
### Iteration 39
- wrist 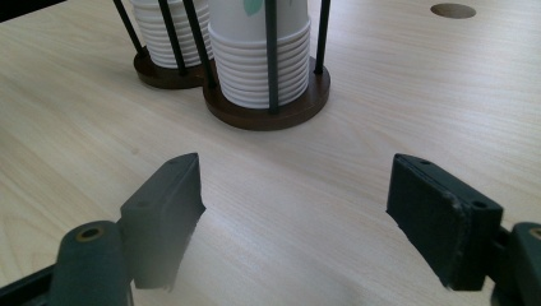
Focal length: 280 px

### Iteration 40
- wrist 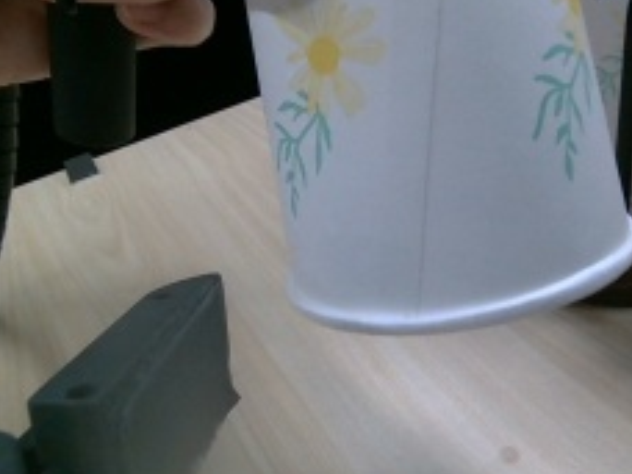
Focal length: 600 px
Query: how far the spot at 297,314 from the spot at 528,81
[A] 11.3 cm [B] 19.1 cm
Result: [B] 19.1 cm
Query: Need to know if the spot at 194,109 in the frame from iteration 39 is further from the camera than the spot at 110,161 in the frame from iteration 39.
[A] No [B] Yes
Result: [B] Yes
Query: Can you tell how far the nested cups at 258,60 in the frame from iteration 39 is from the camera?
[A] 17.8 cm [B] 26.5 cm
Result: [A] 17.8 cm
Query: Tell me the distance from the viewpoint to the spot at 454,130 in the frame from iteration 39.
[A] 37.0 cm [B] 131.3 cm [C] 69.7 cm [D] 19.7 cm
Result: [D] 19.7 cm
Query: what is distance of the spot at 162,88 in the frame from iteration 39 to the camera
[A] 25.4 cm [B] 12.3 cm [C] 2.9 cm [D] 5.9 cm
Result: [A] 25.4 cm
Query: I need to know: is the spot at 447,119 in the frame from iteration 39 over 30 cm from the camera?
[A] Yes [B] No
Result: [B] No
